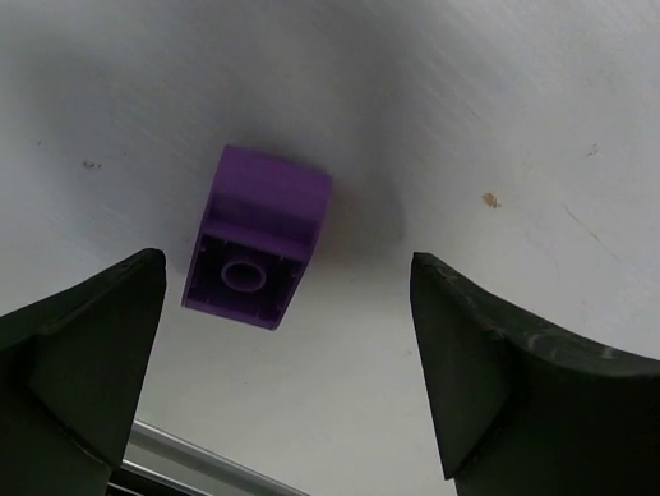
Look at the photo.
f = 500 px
Within 0.9 cm, is the end effector aimed at the purple brick? (Y/N)
Answer:
N
